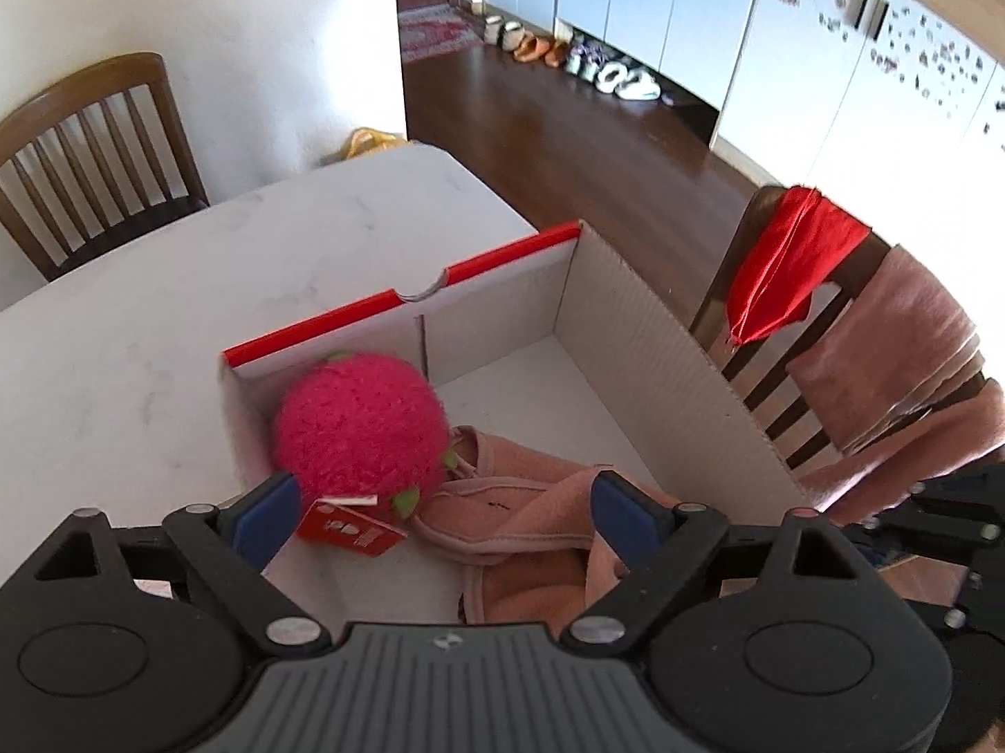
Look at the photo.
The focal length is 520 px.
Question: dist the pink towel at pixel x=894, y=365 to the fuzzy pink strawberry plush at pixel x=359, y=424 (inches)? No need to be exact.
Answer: About 21 in apart.

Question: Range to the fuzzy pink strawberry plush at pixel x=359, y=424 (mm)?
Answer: Around 229 mm.

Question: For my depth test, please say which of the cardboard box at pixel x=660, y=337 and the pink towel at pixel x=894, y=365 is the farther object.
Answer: My answer is the pink towel.

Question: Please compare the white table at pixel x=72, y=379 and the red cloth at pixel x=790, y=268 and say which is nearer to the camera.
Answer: The white table sits closer.

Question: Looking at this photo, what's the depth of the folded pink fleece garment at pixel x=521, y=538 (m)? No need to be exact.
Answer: Its depth is about 0.24 m.

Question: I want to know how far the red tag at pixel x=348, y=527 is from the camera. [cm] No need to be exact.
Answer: About 23 cm.

